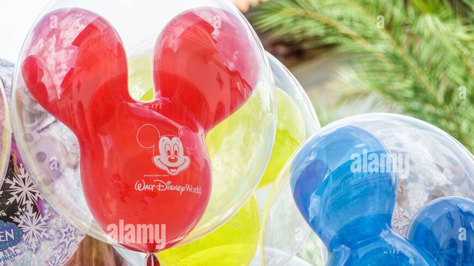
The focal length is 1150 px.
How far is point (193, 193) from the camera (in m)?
1.743
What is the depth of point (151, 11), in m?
1.775
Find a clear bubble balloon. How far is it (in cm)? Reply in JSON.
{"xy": [7, 238], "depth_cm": 189.4}
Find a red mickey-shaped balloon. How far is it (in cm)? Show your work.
Pixel: (140, 133)
Edge pixels: (102, 18), (164, 247)
Size in pixels = √((164 − 102)² + (247 − 18)²) = 237 px
True size ≈ 35.9 cm
Depth = focal length × true size ÷ size in pixels = 1150 × 35.9 ÷ 237 = 174.2 cm
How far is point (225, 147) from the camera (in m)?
1.821
